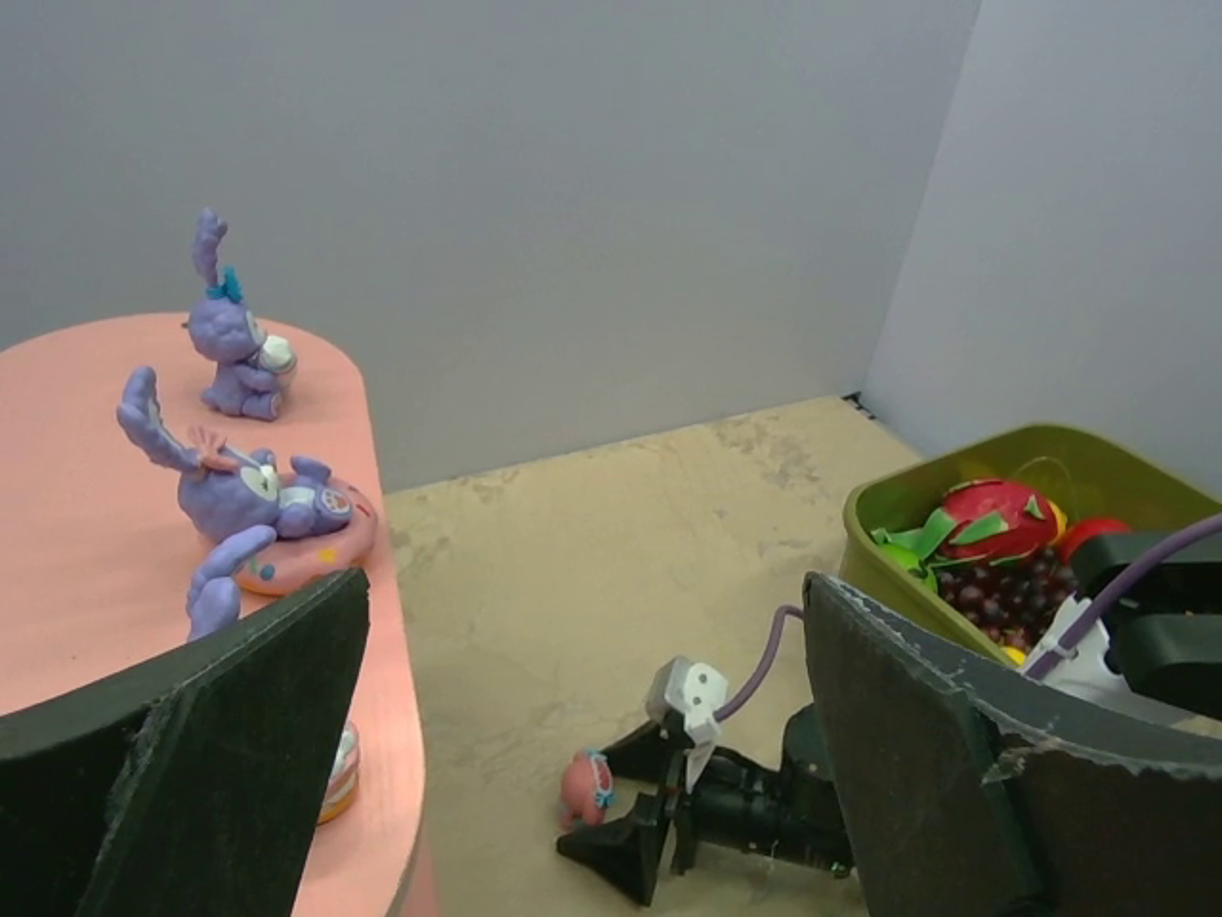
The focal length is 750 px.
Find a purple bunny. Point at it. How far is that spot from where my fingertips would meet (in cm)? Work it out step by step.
Where the fingertips would meet: at (582, 587), depth ~ 14.8 cm
Purple bunny: at (256, 362), depth ~ 34.6 cm
Forward = object depth - fingertip depth = 34.6 - 14.8 = 19.8 cm
Right of the fingertips ~ -16.3 cm
Down from the fingertips ~ -7.2 cm
Total distance = sqrt(forward**2 + right**2 + down**2) = sqrt(19.8**2 + (-16.3)**2 + (-7.2)**2) = 26.6 cm
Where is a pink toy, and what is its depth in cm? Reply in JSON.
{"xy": [587, 791], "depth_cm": 55.4}
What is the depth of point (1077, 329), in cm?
86.2
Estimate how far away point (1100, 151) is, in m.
0.800
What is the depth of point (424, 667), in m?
0.682
